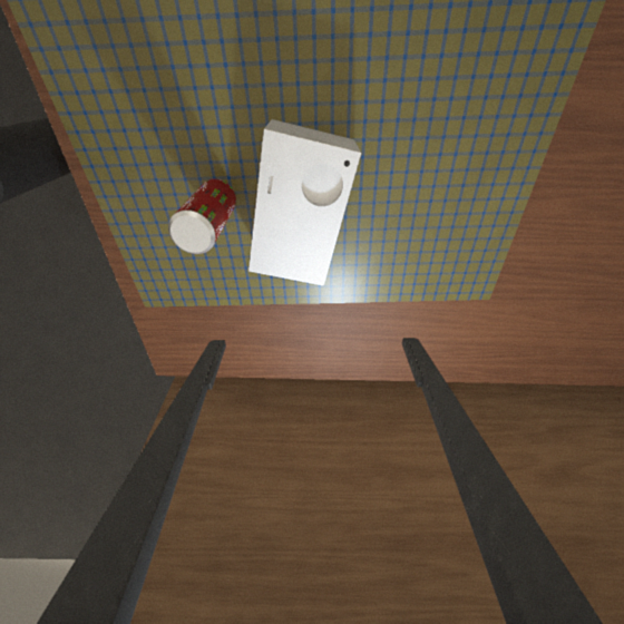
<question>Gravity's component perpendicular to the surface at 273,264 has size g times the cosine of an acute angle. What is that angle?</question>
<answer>0°</answer>
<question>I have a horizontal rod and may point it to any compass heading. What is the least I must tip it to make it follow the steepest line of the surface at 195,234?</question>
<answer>0°</answer>
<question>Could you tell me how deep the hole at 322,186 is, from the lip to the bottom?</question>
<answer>1.1cm</answer>
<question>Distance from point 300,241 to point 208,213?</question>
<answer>12.1cm</answer>
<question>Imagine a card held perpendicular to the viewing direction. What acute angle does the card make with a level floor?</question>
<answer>38°</answer>
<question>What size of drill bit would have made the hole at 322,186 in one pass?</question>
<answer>5.0cm</answer>
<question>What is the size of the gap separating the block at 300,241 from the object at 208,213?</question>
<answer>3.7cm</answer>
